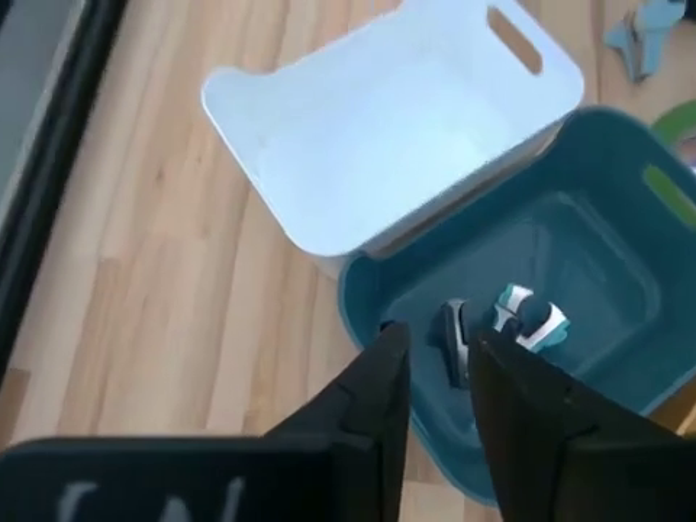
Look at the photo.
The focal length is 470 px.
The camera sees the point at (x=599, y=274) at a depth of 30.1 centimetres.
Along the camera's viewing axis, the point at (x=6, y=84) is 145.9 centimetres out.
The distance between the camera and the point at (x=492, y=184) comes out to 28.1 centimetres.
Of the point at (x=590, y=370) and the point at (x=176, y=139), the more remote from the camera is the point at (x=176, y=139).
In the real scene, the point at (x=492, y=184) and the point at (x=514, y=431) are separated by 22.9 centimetres, point to point.
